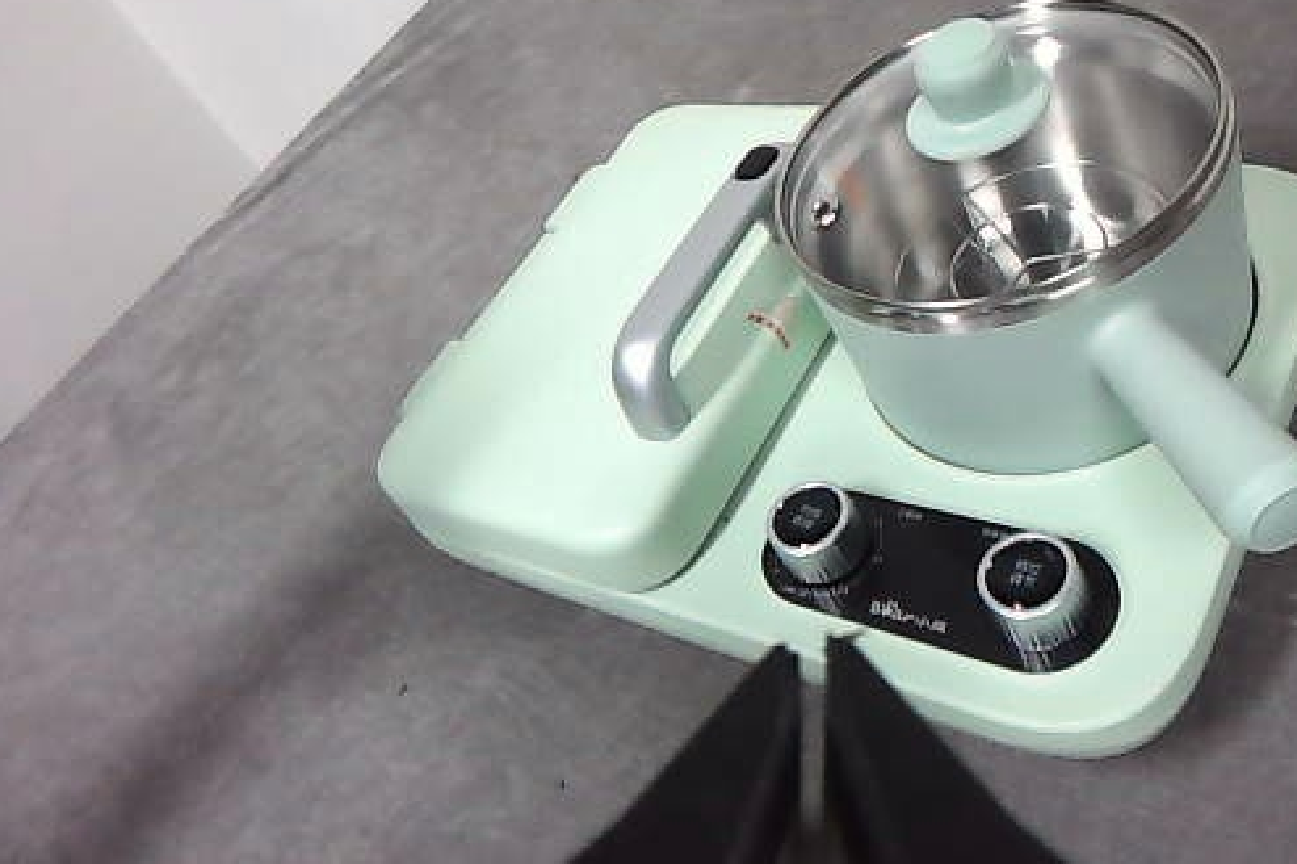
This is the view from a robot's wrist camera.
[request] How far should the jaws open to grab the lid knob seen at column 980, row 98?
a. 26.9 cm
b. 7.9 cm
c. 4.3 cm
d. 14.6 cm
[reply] c
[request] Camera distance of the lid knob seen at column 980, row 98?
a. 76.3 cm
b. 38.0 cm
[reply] b
